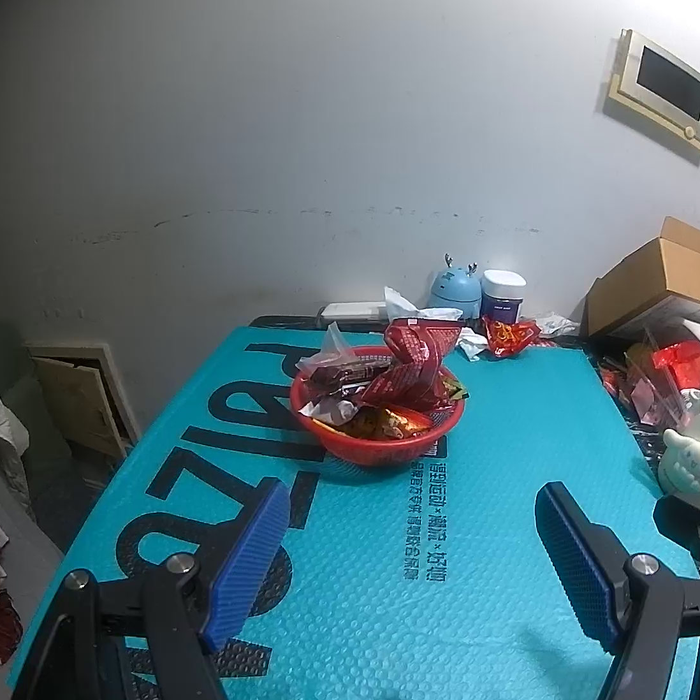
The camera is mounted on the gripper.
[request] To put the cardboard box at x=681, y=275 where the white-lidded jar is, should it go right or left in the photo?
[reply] left
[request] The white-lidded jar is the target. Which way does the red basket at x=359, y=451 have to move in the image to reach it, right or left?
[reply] right
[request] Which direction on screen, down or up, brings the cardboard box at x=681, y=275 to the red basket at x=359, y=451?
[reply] down
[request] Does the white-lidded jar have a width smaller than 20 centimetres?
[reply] Yes
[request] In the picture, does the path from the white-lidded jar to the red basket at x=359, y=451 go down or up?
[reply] down
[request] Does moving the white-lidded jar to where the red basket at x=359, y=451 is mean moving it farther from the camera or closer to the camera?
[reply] closer
